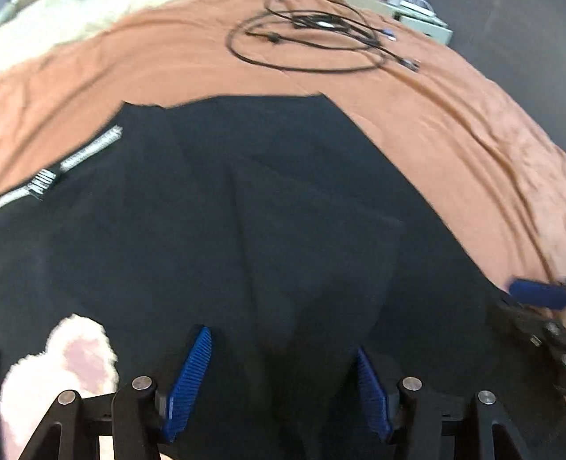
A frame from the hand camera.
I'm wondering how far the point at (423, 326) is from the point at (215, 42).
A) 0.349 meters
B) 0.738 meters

A

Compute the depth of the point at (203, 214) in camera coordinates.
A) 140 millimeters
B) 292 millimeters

A

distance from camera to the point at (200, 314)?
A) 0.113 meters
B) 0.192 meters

A

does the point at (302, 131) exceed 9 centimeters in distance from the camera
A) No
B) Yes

B

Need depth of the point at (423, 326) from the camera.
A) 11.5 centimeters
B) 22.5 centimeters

A

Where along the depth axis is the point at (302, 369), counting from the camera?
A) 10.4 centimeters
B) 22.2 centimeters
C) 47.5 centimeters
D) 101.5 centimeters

A

